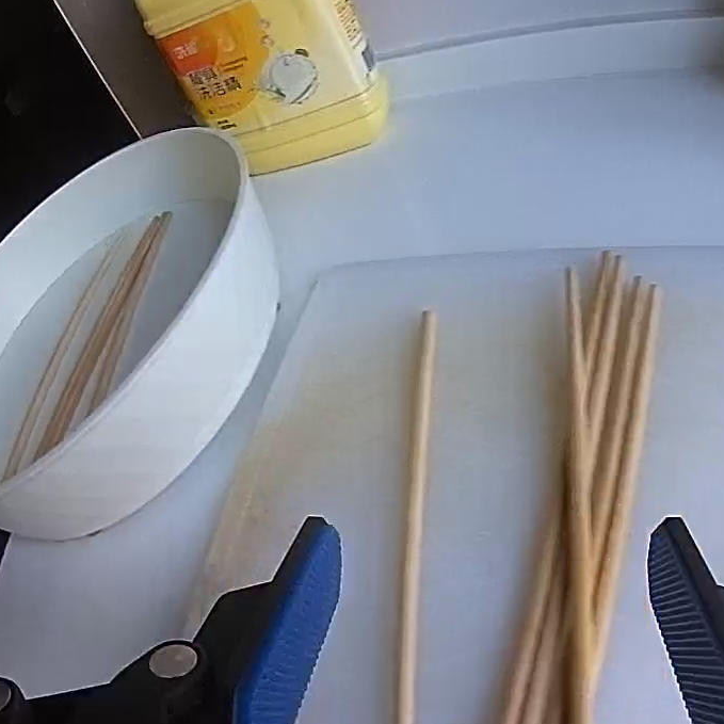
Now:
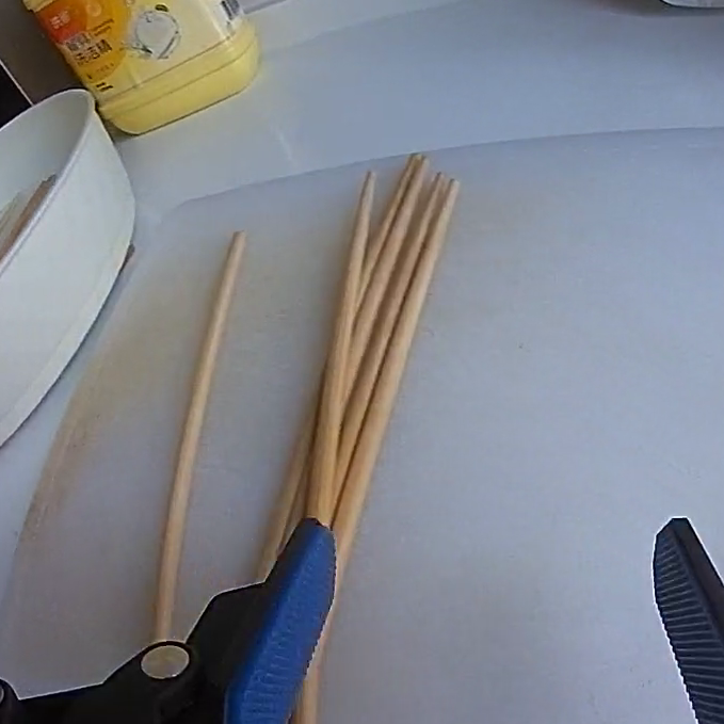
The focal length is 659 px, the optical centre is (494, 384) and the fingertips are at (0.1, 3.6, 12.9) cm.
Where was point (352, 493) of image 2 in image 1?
[606, 584]
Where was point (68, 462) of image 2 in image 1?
[248, 535]
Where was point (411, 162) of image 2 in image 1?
[606, 261]
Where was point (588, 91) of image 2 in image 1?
out of view
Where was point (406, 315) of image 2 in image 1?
[634, 419]
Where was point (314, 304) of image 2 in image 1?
[520, 395]
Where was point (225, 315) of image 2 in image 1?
[429, 398]
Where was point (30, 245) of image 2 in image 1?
[204, 305]
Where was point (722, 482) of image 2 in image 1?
out of view
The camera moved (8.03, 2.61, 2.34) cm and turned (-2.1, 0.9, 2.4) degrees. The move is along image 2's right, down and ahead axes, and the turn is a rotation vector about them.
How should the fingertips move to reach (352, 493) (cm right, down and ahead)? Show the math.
In image 1: (606, 584)
Lens distortion: small
Without the rotation = (606, 584) rotated by (2.1, -0.9, -2.4) degrees = (602, 553)
Parallax in x = 602 − 352 = 250 px
Pixels from centre = 602 − 494 = 108 px
Depth = (focal length × move right − pixels from centre × move ahead) ÷ parallax = (659 × 8.03 − 108 × 2.34) ÷ 250 = (5291.77 − 252.72) ÷ 250 = 5039.05 ÷ 250 = 20.2 cm
Right of the camera ≈ -4.5 cm
Down from the camera ≈ 3.4 cm
From the fingertips = (right, down, depth) − fingertips = (-4.5, 3.4, 20.2) − (0.1, 3.6, 12.9) = (-4.6, -0.2, 7.3) cm
Would the fingertips close on that exact spot? no
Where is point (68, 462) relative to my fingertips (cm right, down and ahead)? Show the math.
In image 1: (248, 535)
Lens distortion: too large to triangulate
Depth by eye ≈ 24.7 cm
Right of the camera ≈ -19.0 cm
Down from the camera ≈ 3.4 cm
From the fingertips = (right, down, depth) − fingertips = (-19.0, 3.4, 24.7) − (0.1, 3.6, 12.9) = (-19.1, -0.2, 11.8) cm
Would the fingertips close on that exact spot? no
